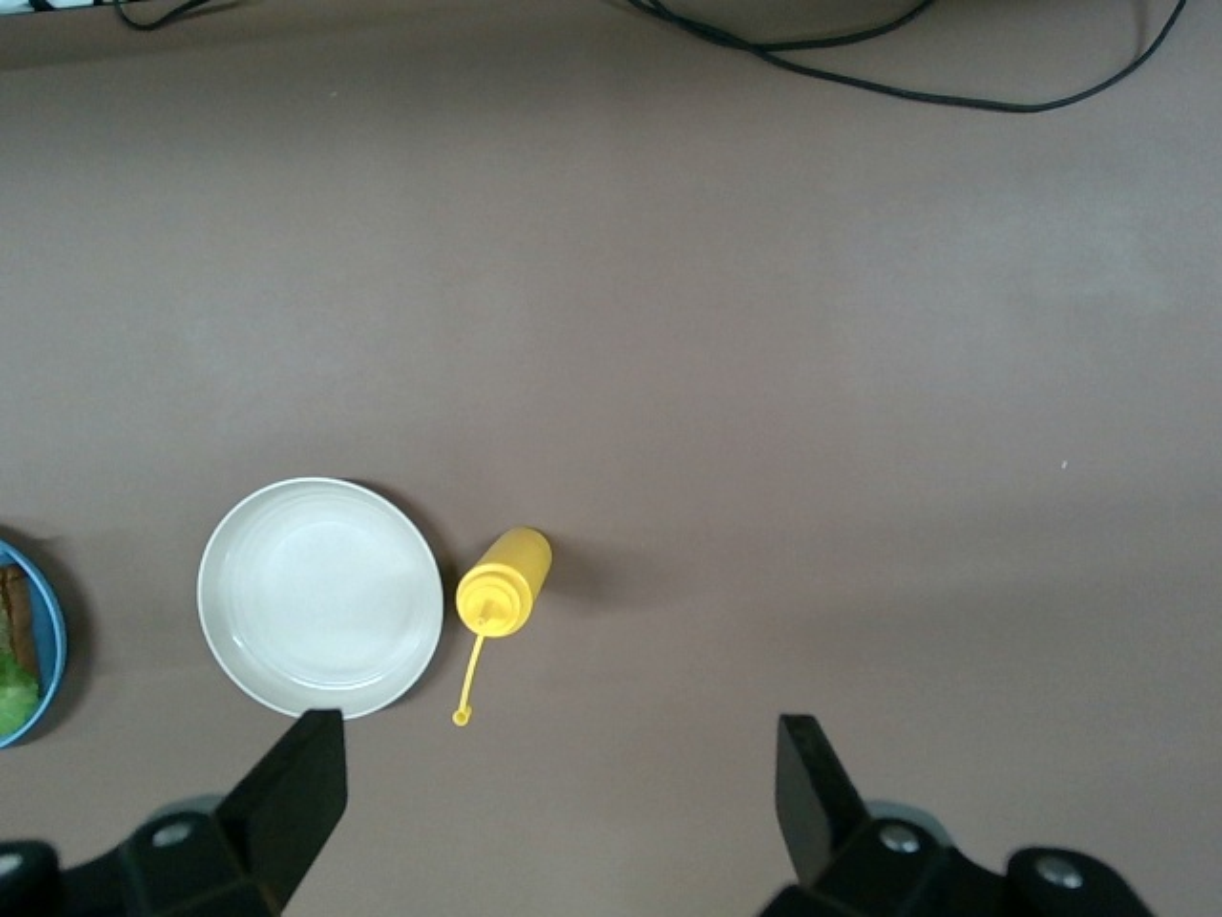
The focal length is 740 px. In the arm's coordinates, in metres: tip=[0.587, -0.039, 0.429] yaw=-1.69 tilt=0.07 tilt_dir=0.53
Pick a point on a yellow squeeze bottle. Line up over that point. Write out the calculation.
Yellow squeeze bottle: at (499, 591)
Going straight down, the gripper lands at: (620, 504)
Error right in the picture ~ -0.070 m
Error up in the picture ~ -0.036 m
Picture right, in the arm's axes = (cos(yaw), sin(yaw)) = (cos(-1.69), sin(-1.69)) = (-0.119, -0.993)
Picture up, in the arm's axes = (-sin(yaw), cos(yaw)) = (0.993, -0.119)
Move = error right * picture right + error up * picture up = -0.070 * (-0.119, -0.993) + (-0.036) * (0.993, -0.119) = (-0.027, 0.074) m
New position = tip + move = (0.587, -0.039) + (-0.027, 0.074) = (0.560, 0.035) m
Distance to move = sqrt((-0.027)**2 + 0.074**2) = 0.079 m
Lined up to begin with (within 0.02 m)? 0.079 >= 0.02, so no
